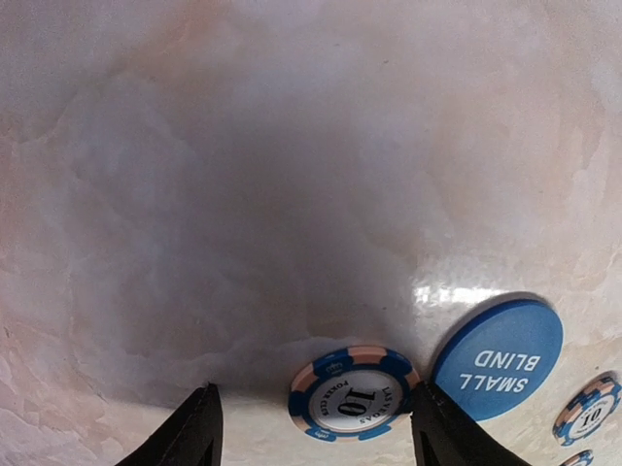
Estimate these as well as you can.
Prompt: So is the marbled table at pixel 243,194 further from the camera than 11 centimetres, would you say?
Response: no

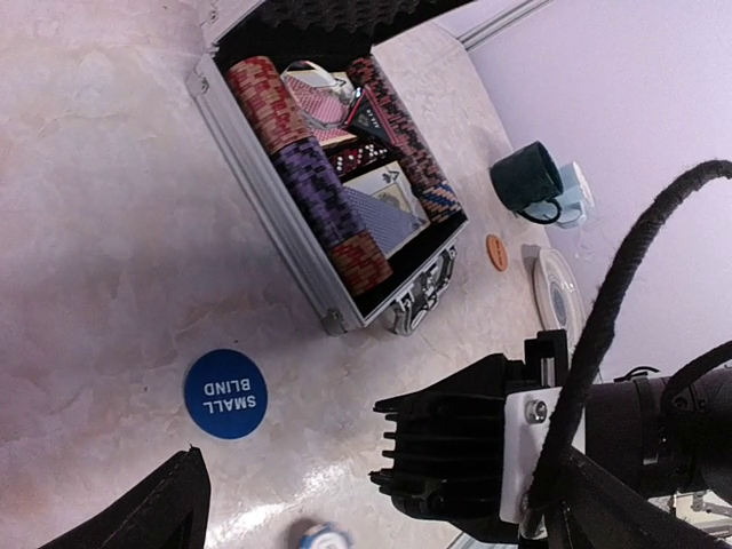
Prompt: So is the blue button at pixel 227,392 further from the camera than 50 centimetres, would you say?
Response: no

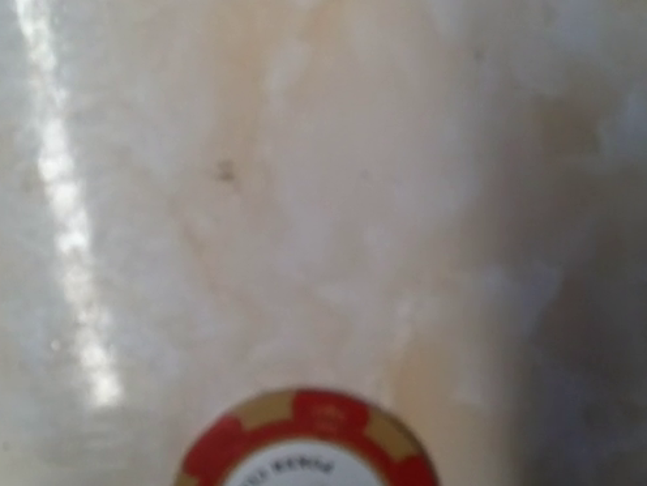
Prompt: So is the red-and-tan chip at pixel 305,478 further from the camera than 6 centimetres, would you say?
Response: yes

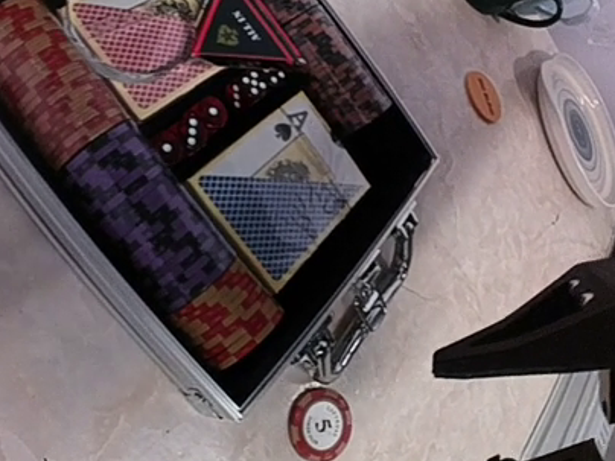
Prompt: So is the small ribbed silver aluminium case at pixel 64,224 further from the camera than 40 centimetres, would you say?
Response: no

